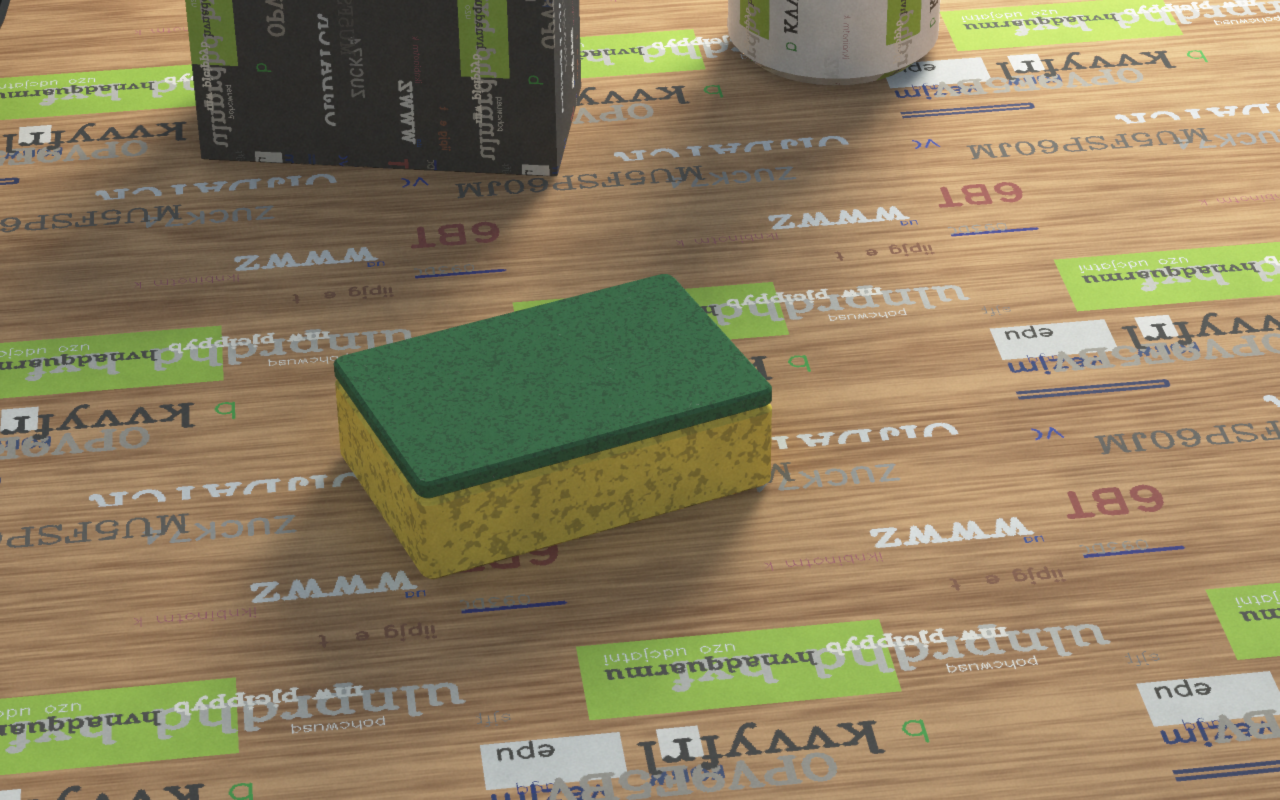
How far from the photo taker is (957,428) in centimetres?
96.9

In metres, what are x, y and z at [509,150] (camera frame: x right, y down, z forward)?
(-0.045, -0.087, 1.094)

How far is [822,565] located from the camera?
91.3 cm

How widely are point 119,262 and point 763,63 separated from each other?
253mm

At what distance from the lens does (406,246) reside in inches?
41.79

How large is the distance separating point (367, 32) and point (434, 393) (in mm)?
197

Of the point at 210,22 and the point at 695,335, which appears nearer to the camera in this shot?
the point at 695,335

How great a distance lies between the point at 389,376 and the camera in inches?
36.70

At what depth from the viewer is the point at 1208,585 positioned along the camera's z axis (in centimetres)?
90.3

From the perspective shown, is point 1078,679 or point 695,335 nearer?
point 1078,679

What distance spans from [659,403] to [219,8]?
0.255m

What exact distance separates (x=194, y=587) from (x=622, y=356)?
144 mm

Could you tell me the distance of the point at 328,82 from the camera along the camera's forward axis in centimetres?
108.7

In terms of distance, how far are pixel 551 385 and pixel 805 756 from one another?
14.9 cm

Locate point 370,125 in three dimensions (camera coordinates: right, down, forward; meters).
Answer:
(-0.094, -0.096, 1.095)

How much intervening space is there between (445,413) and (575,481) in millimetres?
43

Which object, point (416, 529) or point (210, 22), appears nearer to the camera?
point (416, 529)

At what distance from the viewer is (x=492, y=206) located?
1083mm

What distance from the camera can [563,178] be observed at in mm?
1098

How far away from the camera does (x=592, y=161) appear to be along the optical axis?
1108 millimetres

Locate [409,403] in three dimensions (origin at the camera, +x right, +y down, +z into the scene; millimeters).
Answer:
(-68, 1, 920)

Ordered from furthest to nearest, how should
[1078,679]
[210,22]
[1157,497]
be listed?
1. [210,22]
2. [1157,497]
3. [1078,679]

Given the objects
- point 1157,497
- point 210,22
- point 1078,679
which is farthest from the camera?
point 210,22
